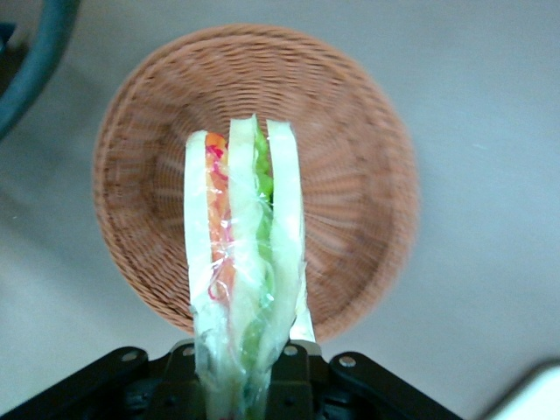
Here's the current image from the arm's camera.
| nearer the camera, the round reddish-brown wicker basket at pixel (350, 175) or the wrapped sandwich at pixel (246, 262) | the wrapped sandwich |
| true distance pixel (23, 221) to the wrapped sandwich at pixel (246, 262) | 41.1 centimetres |
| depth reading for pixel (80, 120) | 36.3 centimetres |
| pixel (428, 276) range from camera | 34.4 centimetres |
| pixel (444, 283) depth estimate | 34.3 centimetres |
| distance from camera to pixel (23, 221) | 40.8 centimetres |
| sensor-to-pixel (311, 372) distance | 11.1 centimetres |
